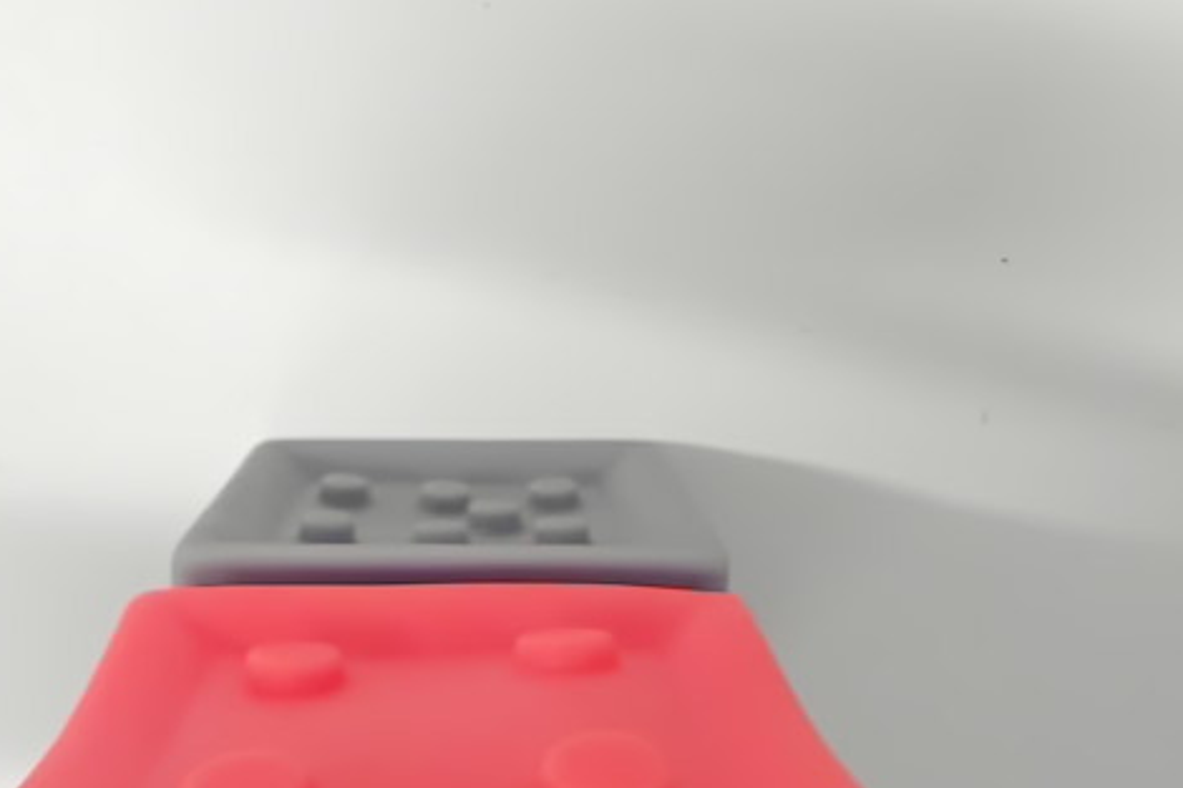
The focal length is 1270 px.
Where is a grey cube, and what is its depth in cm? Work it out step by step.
Location: (313, 509)
Edge pixels: (208, 510), (701, 515)
Size in the image = sqrt((701 - 208)^2 + (515 - 510)^2) = 493 px
Real size ≈ 5.3 cm
Depth = focal length * real size / size in the image = 1270 * 5.3 / 493 = 13.7 cm
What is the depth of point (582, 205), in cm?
16.0
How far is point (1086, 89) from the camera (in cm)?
15.7
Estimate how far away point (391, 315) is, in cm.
16.4
